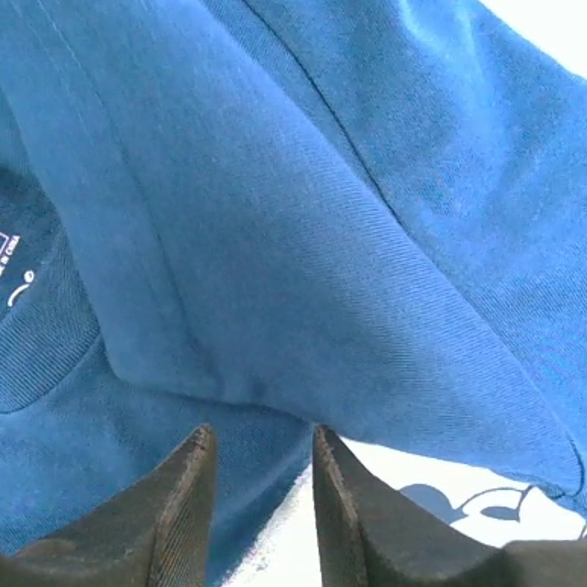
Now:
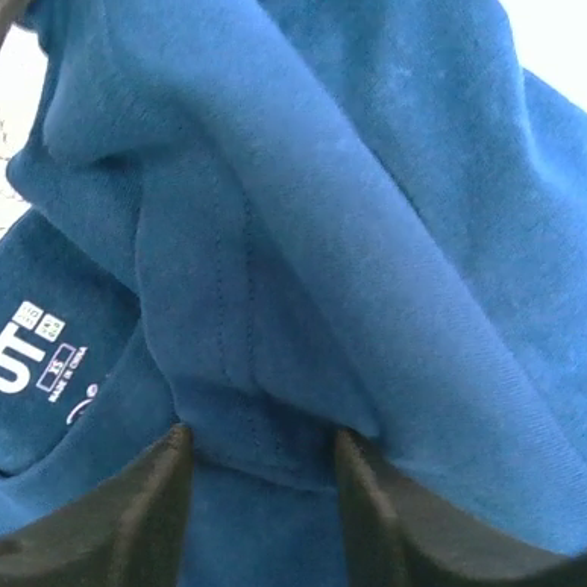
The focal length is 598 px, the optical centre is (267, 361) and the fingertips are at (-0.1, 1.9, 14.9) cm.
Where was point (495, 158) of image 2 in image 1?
[374, 21]
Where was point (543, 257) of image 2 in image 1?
[424, 113]
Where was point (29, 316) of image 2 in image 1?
out of view
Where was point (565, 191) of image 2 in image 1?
[438, 50]
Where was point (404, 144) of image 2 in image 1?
[294, 15]
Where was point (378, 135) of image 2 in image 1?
[269, 6]
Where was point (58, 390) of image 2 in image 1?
out of view
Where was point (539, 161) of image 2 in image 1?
[413, 23]
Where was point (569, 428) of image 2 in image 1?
[459, 271]
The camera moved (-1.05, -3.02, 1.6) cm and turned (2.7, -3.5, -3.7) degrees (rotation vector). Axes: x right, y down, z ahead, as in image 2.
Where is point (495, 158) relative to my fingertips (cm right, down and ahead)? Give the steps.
Match in image 1: (374, 21)
Lens distortion: small
With the camera's turn undone = (374, 21) rotated by (-2.7, 3.5, 3.7) degrees = (430, 62)
Parallax in y = 62 - 158 = -96 px
Pixels from centre = 62 - 361 = -299 px
Depth = (focal length * move down - pixels from centre * move ahead) / parallax = (598 * (-3.02) - (-299) * 1.6) / (-96) = (-1805.96 - (-478.4)) / (-96) = -1327.56 / (-96) = 13.8 cm
Right of the camera = (x - centre x) * depth / focal length = (495 - 267) * 13.8 / 598 = 5.3 cm
Down from the camera = (y - centre y) * depth / focal length = (158 - 361) * 13.8 / 598 = -4.7 cm
Offset = (right, down, depth) - fingertips = (5.3, -4.7, 13.8) - (-0.1, 1.9, 14.9) = (5.4, -6.6, -1.1) cm
Between the fingers? no
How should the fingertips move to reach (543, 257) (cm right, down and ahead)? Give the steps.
Match in image 1: (424, 113)
Lens distortion: small
With the camera's turn undone = (424, 113) rotated by (-2.7, 3.5, 3.7) degrees = (475, 153)
Parallax in y = 153 - 257 = -104 px
Pixels from centre = 153 - 361 = -208 px
Depth = (focal length * move down - pixels from centre * move ahead) / parallax = (598 * (-3.02) - (-208) * 1.6) / (-104) = (-1805.96 - (-332.8)) / (-104) = -1473.16 / (-104) = 14.2 cm
Right of the camera = (x - centre x) * depth / focal length = (543 - 267) * 14.2 / 598 = 6.6 cm
Down from the camera = (y - centre y) * depth / focal length = (257 - 361) * 14.2 / 598 = -2.5 cm
Offset = (right, down, depth) - fingertips = (6.6, -2.5, 14.2) - (-0.1, 1.9, 14.9) = (6.7, -4.4, -0.7) cm
Between the fingers? no
